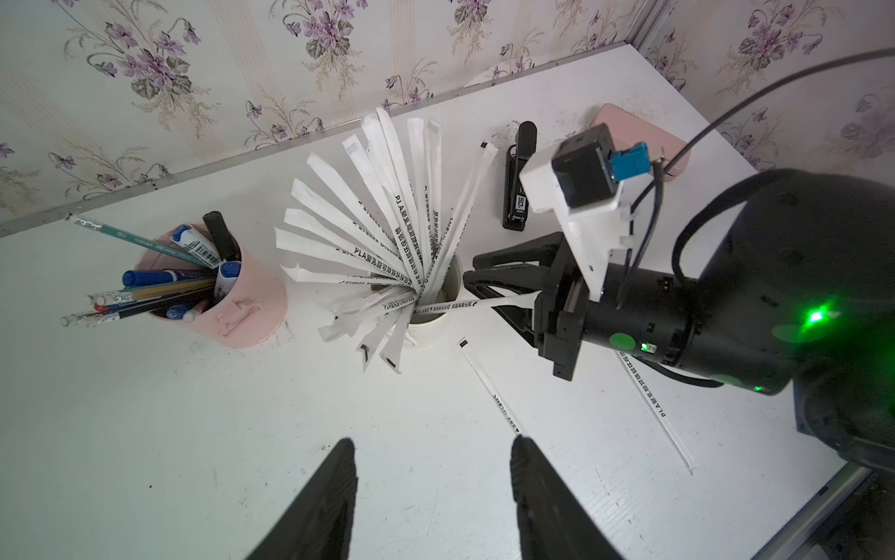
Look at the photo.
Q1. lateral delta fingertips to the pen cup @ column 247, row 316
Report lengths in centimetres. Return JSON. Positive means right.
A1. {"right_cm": -19.8}

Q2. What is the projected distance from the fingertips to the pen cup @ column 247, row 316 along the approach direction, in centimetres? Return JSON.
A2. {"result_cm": 20.6}

